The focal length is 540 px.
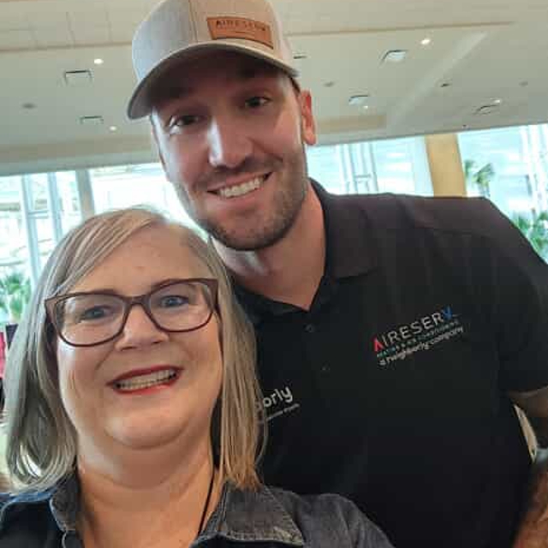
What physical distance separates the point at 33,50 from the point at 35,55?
0.28 feet

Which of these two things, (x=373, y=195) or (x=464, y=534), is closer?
(x=464, y=534)

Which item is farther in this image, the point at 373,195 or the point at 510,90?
the point at 510,90

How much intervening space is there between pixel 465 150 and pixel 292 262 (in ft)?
36.7

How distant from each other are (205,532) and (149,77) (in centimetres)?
86

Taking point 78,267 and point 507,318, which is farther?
point 507,318

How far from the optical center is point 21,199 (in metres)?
9.16

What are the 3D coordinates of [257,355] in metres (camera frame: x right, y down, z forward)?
(-0.04, 0.18, 1.20)

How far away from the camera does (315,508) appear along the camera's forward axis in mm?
1018

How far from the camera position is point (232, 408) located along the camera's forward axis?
1088 mm

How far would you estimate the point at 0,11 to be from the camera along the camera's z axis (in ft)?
14.2

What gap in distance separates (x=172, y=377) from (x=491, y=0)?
568 centimetres

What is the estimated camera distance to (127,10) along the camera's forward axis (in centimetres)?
462

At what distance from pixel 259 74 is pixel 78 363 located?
2.19ft

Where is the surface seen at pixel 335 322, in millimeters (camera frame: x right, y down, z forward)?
(134, 106, 1186)

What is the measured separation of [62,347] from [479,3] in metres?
5.71

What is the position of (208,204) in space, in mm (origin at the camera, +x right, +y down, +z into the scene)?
(-138, -147, 1145)

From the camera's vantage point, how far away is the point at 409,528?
115cm

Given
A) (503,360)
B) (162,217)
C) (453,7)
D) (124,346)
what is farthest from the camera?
(453,7)

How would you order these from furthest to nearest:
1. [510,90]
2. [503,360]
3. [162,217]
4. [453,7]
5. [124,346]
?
[510,90] > [453,7] > [503,360] > [162,217] > [124,346]

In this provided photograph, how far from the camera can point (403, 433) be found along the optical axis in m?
1.16

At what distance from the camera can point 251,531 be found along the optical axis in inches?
38.0

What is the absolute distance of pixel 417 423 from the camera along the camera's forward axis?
1171 mm
